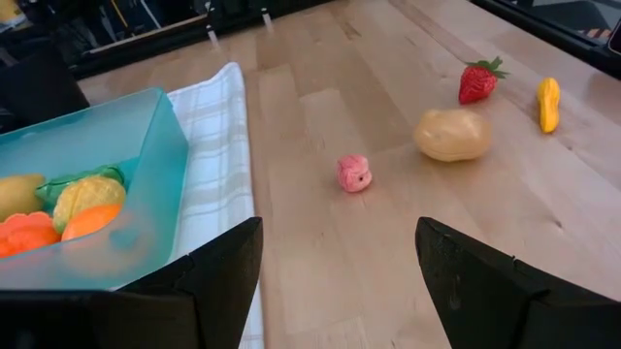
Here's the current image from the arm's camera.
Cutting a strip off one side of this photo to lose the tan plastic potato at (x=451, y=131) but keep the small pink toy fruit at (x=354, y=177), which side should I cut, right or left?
Right.
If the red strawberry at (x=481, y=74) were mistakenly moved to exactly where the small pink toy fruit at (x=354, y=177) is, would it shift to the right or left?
Left.
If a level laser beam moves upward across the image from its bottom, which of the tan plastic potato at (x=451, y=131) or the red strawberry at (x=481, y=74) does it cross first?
The tan plastic potato.
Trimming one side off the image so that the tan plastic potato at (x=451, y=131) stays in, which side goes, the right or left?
Left.
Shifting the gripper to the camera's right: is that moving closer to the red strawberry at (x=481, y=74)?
Yes.
